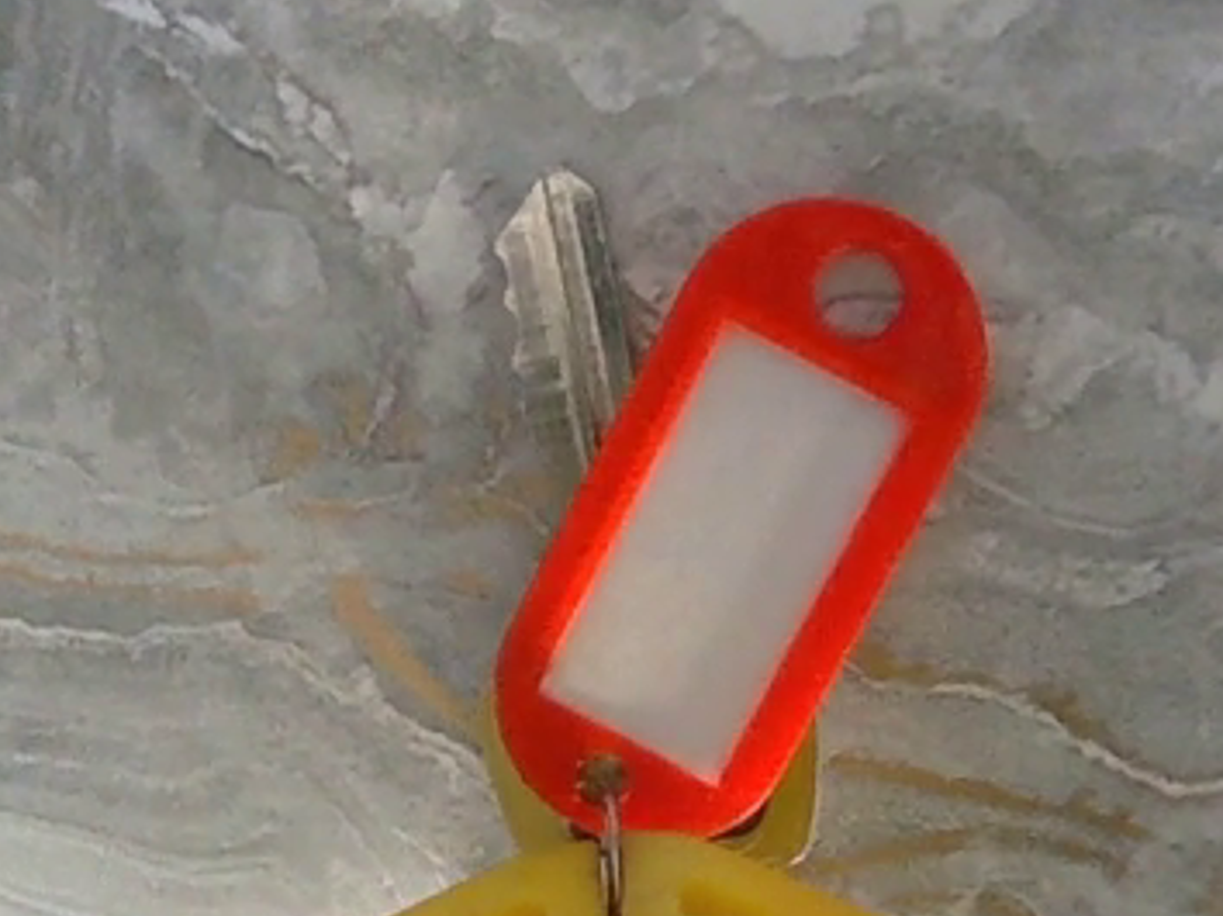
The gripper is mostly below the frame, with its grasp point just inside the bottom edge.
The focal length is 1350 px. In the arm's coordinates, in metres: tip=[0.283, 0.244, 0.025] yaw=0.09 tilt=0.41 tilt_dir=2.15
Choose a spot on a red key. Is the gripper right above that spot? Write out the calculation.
Red key: at (744, 523)
Spot straight below the gripper: (637, 860)
Gap right in the image ~ 0.009 m
Gap up in the image ~ 0.027 m
Image right, in the arm's axes = (cos(yaw), sin(yaw)) = (cos(0.09), sin(0.09)) = (0.996, 0.090)
Image up, in the arm's axes = (-sin(yaw), cos(yaw)) = (-0.090, 0.996)
Move = gap right * image right + gap up * image up = 0.009 * (0.996, 0.090) + 0.027 * (-0.090, 0.996) = (0.007, 0.028) m
Target = tip + move = (0.283, 0.244) + (0.007, 0.028) = (0.290, 0.272) m
Length of the move = sqrt(0.007**2 + 0.028**2) = 0.029 m
Lined up (within 0.02 m)? 0.029 >= 0.02, so no
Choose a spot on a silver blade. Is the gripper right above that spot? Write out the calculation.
Silver blade: at (561, 298)
Spot straight below the gripper: (637, 860)
Gap right in the image ~ -0.004 m
Gap up in the image ~ 0.043 m
Image right, in the arm's axes = (cos(yaw), sin(yaw)) = (cos(0.09), sin(0.09)) = (0.996, 0.090)
Image up, in the arm's axes = (-sin(yaw), cos(yaw)) = (-0.090, 0.996)
Move = gap right * image right + gap up * image up = -0.004 * (0.996, 0.090) + 0.043 * (-0.090, 0.996) = (-0.008, 0.042) m
Target = tip + move = (0.283, 0.244) + (-0.008, 0.042) = (0.275, 0.286) m
Length of the move = sqrt((-0.008)**2 + 0.042**2) = 0.043 m
Lined up (within 0.02 m)? 0.043 >= 0.02, so no
